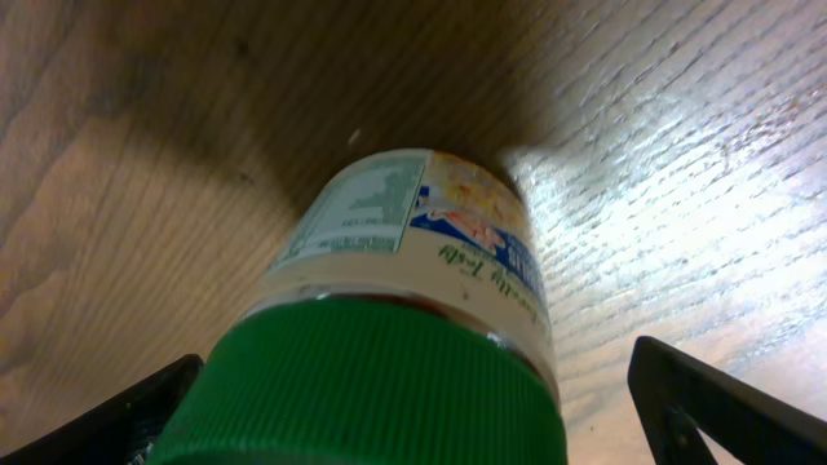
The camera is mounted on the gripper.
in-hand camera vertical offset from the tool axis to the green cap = up 3.0 cm
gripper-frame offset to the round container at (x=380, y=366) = left 0.4 cm, then up 3.0 cm, then back 2.7 cm
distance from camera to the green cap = 5.6 cm
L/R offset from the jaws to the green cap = left 0.9 cm
